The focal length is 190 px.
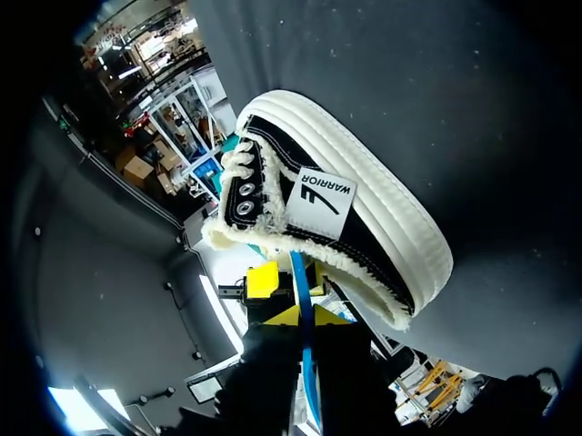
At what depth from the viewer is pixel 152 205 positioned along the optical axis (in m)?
2.806

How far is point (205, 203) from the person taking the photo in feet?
12.189

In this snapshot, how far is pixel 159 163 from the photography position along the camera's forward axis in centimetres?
208.1

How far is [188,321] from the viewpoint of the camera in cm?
296.9

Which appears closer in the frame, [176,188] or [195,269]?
[176,188]

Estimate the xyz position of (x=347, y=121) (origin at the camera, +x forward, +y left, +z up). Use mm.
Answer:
(109, -29, 73)

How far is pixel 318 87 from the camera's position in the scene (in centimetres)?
10.6

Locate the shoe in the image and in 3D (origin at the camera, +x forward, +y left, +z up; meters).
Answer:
(364, 227), at (0.092, -0.030, 0.002)

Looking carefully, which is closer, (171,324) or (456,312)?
(456,312)

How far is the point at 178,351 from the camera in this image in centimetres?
222.1

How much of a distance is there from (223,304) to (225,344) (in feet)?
2.621

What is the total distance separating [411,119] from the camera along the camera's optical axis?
0.219 ft

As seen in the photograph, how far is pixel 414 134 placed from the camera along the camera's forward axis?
0.072 m

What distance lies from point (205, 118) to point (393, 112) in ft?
9.841

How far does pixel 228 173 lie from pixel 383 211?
11.8 centimetres

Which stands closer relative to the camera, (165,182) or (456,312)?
(456,312)

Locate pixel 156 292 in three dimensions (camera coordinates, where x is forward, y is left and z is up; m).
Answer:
(2.562, 2.636, -1.087)

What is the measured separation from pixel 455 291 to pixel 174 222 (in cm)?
445.6
